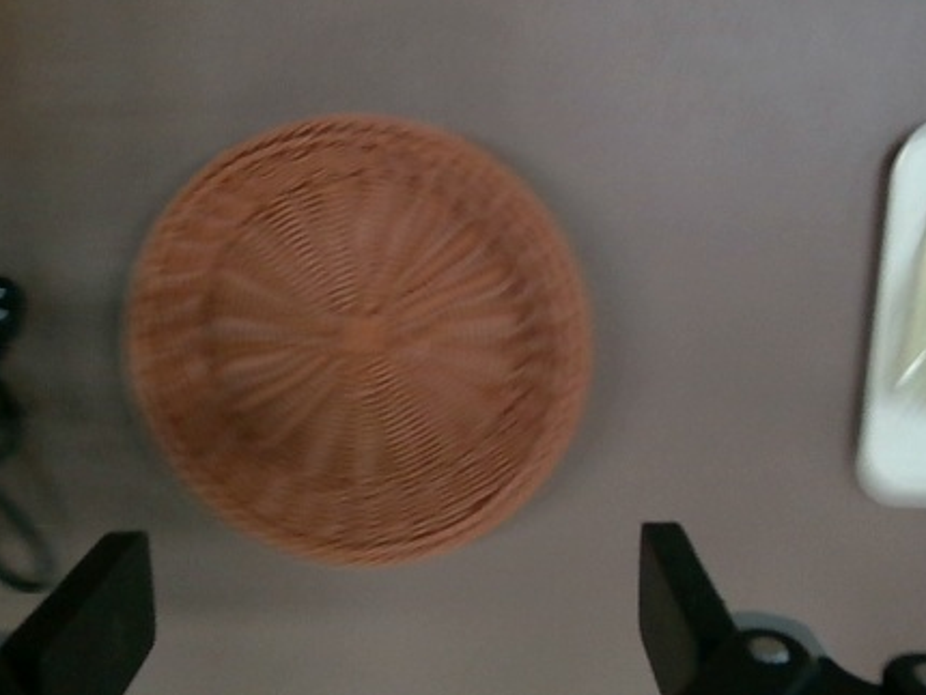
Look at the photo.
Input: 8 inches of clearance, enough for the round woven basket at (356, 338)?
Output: no
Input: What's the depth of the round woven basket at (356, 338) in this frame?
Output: Somewhere near 57.1 centimetres.
